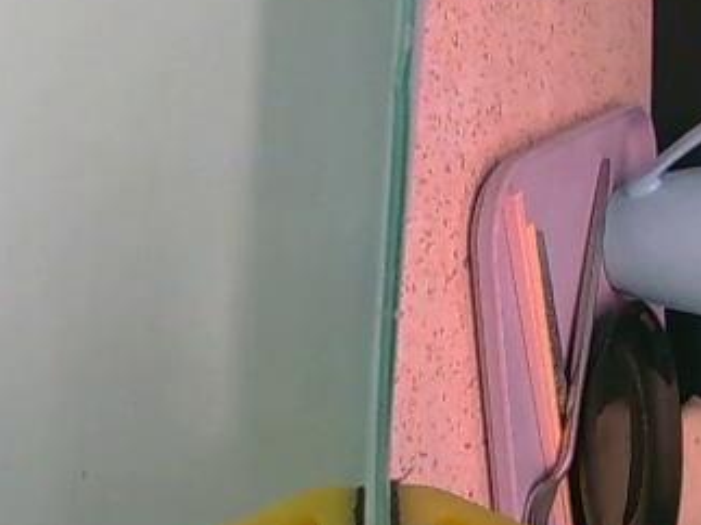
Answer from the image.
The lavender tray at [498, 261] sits 33.9 cm from the camera.
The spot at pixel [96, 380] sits 14.7 cm from the camera.
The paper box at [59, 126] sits 14.7 cm from the camera.
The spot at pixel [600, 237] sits 43.1 cm from the camera.
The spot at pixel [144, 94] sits 14.1 cm from the camera.
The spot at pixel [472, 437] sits 33.7 cm from the camera.
